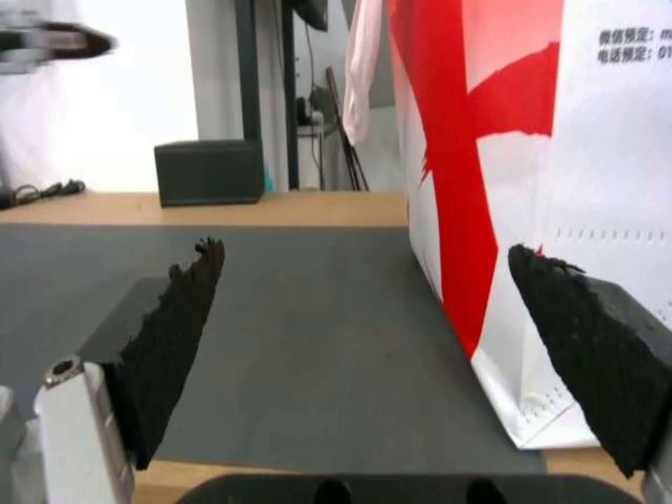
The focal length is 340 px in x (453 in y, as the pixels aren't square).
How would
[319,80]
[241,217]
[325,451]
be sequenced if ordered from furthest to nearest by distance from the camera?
[319,80] > [241,217] > [325,451]

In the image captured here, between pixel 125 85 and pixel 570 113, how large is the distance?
93.7cm

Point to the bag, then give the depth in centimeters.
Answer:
(575, 174), 17.6 centimeters

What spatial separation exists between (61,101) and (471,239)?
102.3 centimetres

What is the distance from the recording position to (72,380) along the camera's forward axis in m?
0.07

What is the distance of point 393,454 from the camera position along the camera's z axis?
0.733 ft

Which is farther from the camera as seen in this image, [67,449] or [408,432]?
[408,432]

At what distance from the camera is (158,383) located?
0.09 meters

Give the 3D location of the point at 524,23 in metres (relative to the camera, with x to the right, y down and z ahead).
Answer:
(0.097, -0.088, 0.173)

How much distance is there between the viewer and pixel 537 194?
18.1cm

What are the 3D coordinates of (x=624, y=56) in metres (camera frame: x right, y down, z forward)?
(0.137, -0.070, 0.160)

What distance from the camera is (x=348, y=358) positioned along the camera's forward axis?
0.985 feet

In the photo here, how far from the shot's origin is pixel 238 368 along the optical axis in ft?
0.94

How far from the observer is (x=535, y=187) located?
0.18 metres

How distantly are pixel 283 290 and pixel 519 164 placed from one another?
0.27 meters

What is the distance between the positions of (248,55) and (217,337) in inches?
29.08

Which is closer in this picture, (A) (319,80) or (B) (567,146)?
(B) (567,146)

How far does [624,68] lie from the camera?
162mm
